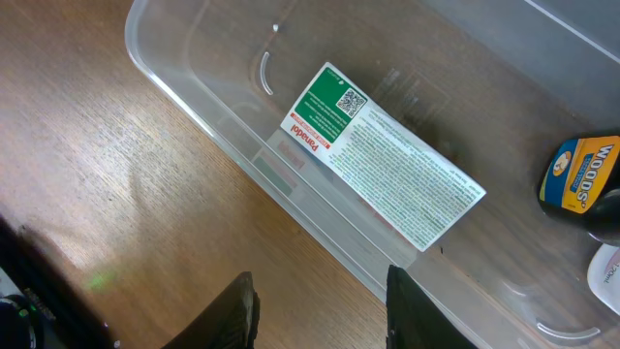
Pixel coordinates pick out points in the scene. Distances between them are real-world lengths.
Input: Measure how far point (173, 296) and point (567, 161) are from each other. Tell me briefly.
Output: Straight line: 0.316 m.
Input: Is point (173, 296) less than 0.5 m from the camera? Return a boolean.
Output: true
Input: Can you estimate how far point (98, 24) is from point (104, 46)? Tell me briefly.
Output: ~0.021 m
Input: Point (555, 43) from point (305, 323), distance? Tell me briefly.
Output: Roughly 0.255 m.
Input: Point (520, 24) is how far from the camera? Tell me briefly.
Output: Somewhere near 0.187 m.
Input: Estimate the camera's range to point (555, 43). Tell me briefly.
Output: 0.182 m.
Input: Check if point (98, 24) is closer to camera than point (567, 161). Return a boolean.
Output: false
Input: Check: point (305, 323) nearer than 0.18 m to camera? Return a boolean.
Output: false
